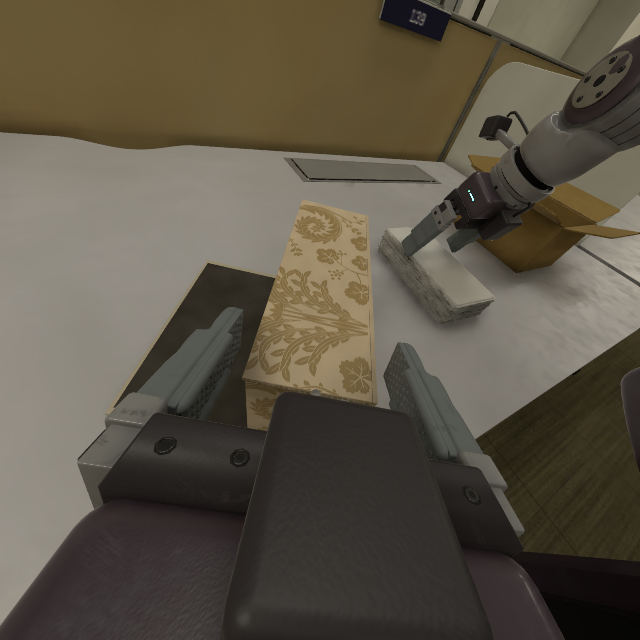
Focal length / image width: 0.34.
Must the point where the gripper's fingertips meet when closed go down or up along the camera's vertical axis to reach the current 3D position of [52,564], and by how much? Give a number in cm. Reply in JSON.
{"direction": "down", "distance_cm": 2.4}

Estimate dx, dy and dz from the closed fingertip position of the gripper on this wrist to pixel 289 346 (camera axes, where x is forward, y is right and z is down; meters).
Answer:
(0.002, -0.018, 0.002)

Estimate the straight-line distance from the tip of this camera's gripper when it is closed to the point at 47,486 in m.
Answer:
0.23

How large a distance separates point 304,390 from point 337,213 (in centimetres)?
21.7

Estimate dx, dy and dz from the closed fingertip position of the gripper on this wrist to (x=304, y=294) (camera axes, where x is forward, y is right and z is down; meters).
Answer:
(0.034, -0.011, -0.035)

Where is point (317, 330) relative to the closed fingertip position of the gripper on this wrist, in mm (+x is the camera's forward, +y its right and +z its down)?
(15, 0, -8)

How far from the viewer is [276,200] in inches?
20.97

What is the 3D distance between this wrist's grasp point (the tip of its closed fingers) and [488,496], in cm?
10.7

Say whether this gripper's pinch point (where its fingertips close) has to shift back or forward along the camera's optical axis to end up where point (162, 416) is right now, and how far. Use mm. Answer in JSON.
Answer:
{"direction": "back", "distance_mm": 92}

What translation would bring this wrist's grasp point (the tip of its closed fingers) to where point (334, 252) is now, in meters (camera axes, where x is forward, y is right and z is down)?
(0.078, 0.015, -0.079)

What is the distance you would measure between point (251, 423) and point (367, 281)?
0.521 feet

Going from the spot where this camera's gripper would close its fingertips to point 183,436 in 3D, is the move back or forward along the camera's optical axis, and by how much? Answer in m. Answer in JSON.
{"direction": "back", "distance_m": 0.095}

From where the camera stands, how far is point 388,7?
602 mm

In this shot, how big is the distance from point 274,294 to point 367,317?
7.2 cm

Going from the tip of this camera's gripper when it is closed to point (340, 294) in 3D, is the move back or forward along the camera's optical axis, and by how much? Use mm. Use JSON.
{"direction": "forward", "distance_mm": 42}

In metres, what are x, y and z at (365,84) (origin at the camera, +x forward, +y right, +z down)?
(0.713, 0.130, -0.672)

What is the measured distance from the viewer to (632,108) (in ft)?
0.65

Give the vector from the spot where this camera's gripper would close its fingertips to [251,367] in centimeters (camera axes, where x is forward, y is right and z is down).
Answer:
(-1.3, -3.8, 1.2)

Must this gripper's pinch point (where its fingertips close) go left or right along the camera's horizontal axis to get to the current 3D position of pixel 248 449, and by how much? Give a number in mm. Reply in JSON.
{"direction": "left", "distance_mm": 17}

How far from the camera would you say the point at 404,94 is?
77.9 cm
